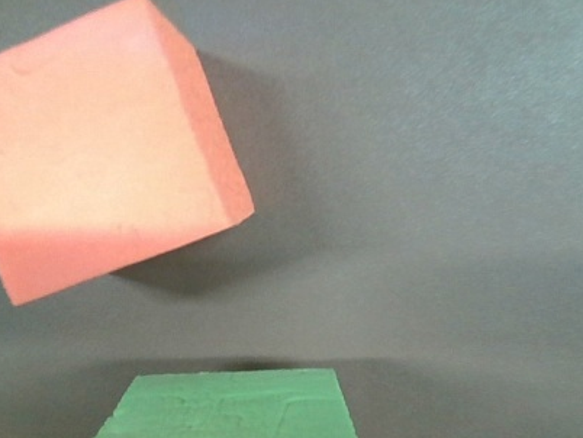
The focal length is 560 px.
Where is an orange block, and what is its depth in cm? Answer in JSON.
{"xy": [84, 141], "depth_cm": 13.5}
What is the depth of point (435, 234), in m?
0.194
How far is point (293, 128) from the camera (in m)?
0.190
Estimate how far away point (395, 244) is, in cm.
19.5
